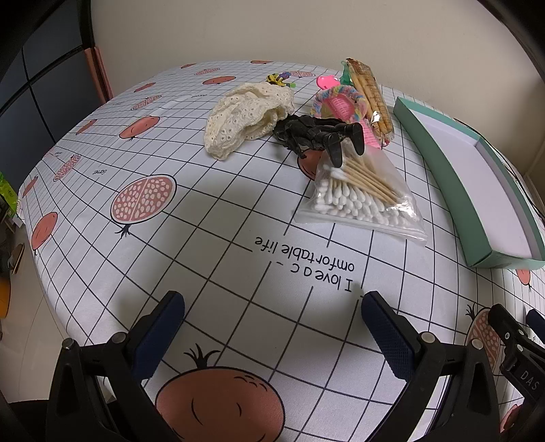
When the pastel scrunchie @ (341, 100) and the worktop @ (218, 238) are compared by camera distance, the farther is the pastel scrunchie.
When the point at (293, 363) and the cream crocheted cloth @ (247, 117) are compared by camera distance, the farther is the cream crocheted cloth @ (247, 117).
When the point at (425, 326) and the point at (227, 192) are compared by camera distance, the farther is the point at (227, 192).
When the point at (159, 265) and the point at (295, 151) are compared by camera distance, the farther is the point at (295, 151).
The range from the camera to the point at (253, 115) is 151 mm.
